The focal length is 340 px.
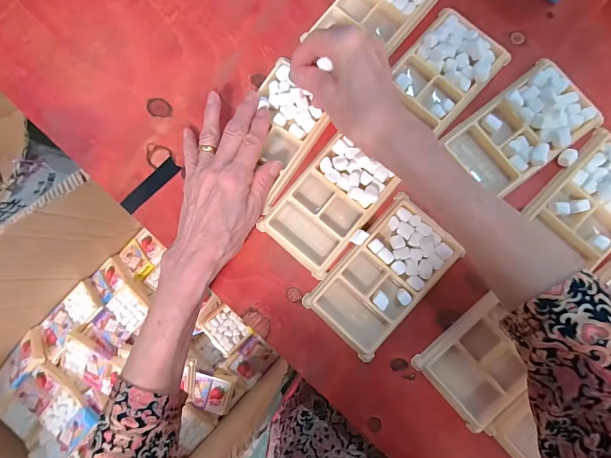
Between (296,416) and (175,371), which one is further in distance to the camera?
(296,416)

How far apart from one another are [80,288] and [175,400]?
0.448 meters

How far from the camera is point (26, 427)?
614mm

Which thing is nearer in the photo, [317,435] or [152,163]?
[152,163]

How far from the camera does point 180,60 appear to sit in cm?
35.2

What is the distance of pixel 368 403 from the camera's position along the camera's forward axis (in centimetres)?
30.9

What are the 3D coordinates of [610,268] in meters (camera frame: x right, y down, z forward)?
(0.273, 0.035, 0.307)

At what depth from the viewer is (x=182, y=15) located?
0.359 metres

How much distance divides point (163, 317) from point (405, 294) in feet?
0.689

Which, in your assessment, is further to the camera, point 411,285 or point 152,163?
point 152,163

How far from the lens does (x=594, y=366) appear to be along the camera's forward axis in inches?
7.45

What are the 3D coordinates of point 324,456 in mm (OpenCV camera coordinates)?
(21, 255, 385)

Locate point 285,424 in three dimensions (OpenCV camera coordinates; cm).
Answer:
(-2.6, 25.0, 43.8)

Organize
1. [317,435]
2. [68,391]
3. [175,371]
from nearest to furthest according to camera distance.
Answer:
[175,371] → [317,435] → [68,391]

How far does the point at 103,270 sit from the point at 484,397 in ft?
2.107

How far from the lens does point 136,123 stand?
348 mm

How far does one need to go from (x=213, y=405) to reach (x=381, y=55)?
1.931ft

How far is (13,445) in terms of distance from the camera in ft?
1.999

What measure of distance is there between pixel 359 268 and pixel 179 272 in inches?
6.30

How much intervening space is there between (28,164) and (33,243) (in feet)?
1.487

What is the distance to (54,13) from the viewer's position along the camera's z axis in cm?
37.1

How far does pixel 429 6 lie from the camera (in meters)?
0.337

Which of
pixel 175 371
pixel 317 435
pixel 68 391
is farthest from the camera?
pixel 68 391
